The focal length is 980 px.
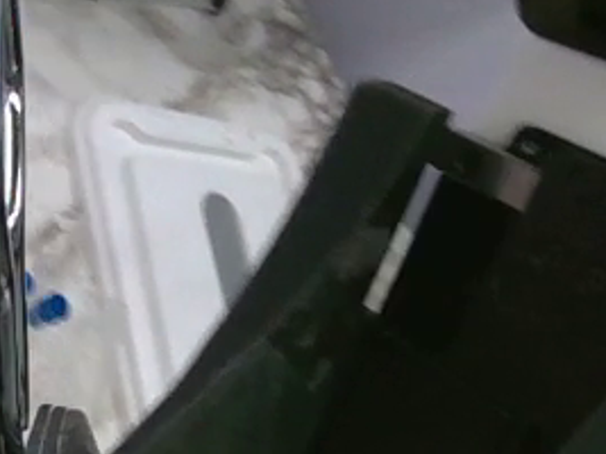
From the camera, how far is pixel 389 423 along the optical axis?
22.6 centimetres

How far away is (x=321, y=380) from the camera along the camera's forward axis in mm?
224

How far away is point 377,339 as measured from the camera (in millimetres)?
228

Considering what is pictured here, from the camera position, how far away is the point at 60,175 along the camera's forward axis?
22.71 inches

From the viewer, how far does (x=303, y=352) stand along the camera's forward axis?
0.703 ft

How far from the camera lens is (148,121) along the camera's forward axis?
640 millimetres

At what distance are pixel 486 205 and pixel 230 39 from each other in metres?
0.576

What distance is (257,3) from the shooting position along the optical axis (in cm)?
82.1

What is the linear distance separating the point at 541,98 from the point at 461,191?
0.078ft

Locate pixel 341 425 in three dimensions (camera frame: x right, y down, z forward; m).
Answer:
(0.008, 0.046, 0.233)

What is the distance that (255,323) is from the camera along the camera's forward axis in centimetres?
20.6

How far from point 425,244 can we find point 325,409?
0.044m

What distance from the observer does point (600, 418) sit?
177 mm

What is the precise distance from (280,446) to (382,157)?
0.223ft

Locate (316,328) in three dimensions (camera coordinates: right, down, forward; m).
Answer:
(0.002, 0.022, 0.214)

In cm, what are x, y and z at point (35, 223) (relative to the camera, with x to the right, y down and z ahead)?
(-15.1, -0.3, 54.6)
